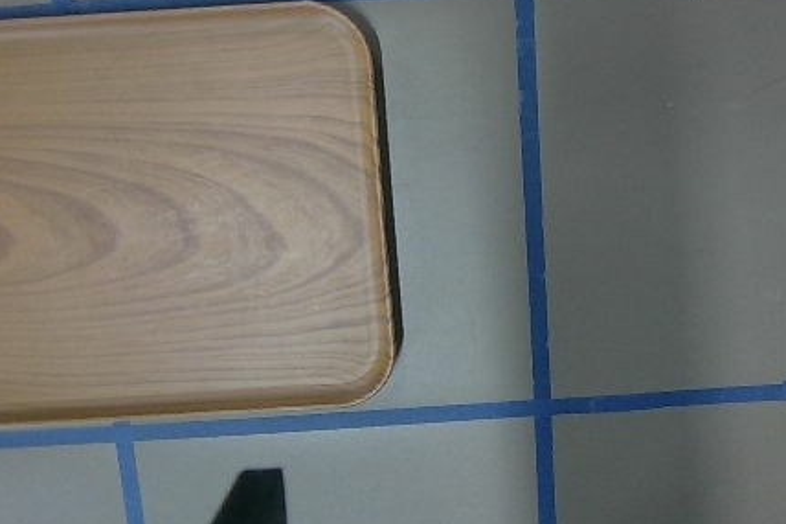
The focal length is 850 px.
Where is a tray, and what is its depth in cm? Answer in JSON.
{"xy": [134, 219], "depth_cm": 46.3}
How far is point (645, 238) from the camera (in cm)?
47.1
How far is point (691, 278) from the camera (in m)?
0.475
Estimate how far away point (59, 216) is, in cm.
46.2
